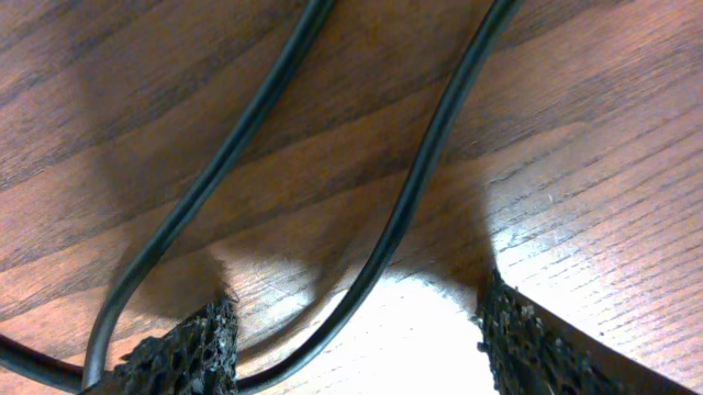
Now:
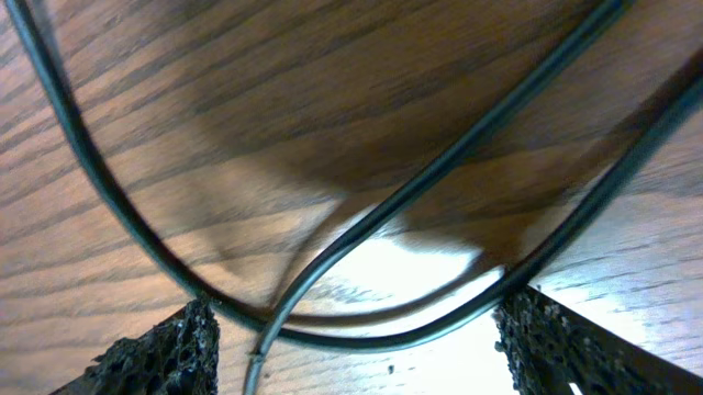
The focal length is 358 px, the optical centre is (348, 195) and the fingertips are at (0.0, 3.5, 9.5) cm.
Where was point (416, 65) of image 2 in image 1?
[167, 67]
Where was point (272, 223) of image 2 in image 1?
[69, 258]
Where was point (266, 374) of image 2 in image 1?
out of view
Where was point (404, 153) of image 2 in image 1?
[182, 162]
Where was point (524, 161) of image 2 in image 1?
[302, 151]
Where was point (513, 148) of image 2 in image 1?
[288, 139]
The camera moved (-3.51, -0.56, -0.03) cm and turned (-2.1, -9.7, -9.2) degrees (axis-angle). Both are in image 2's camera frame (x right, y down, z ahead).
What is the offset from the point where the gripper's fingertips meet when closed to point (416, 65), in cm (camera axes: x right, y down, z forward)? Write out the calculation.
Same point in image 1: (167, 67)
Lens distortion: small
Corrected for the turn = (167, 67) rotated by (2.1, 9.7, 9.2) degrees = (258, 39)
Parallax in x = 258 - 416 = -158 px
Pixels from centre = 258 - 348 = -90 px
Depth = (focal length * move right - pixels from centre * move ahead) / parallax = (358 * (-3.51) - (-90) * (-0.03)) / (-158) = (-1256.58 - 2.7) / (-158) = -1259.28 / (-158) = 8.0 cm
Right of the camera = (x - centre x) * depth / focal length = (416 - 348) * 8.0 / 358 = 1.5 cm
Down from the camera = (y - centre y) * depth / focal length = (65 - 195) * 8.0 / 358 = -2.9 cm
From the fingertips = (right, down, depth) - fingertips = (1.5, -2.9, 8.0) - (0.0, 3.5, 9.5) = (1.5, -6.4, -1.5) cm
Between the fingers? no
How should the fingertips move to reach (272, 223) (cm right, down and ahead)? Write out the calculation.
Same point in image 1: (69, 258)
Lens distortion: small
Corrected for the turn = (69, 258) rotated by (2.1, 9.7, 9.2) degrees = (152, 203)
Parallax in x = 152 - 272 = -120 px
Pixels from centre = 152 - 348 = -196 px
Depth = (focal length * move right - pixels from centre * move ahead) / parallax = (358 * (-3.51) - (-196) * (-0.03)) / (-120) = (-1256.58 - 5.88) / (-120) = -1262.46 / (-120) = 10.5 cm
Right of the camera = (x - centre x) * depth / focal length = (272 - 348) * 10.5 / 358 = -2.2 cm
Down from the camera = (y - centre y) * depth / focal length = (223 - 195) * 10.5 / 358 = 0.8 cm
From the fingertips = (right, down, depth) - fingertips = (-2.2, 0.8, 10.5) - (0.0, 3.5, 9.5) = (-2.2, -2.7, 1.0) cm
Between the fingers? no
